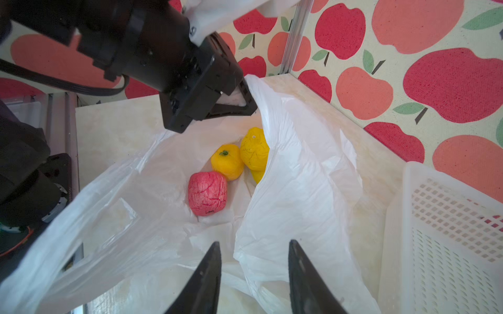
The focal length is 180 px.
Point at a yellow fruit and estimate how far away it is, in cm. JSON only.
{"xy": [254, 149], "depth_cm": 29.9}
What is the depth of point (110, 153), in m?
0.355
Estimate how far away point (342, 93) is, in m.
0.641
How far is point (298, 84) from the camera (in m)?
0.704
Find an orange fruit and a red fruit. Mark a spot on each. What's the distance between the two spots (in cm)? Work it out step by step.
Orange fruit: at (227, 161), depth: about 32.8 cm
Red fruit: at (207, 194), depth: about 27.2 cm
Offset in the image plane: about 4.9 cm
Depth offset = 32.8 - 27.2 = 5.6 cm
Total distance = sqrt(offset in the image plane^2 + depth offset^2) = sqrt(4.9^2 + 5.6^2) = 7.4 cm
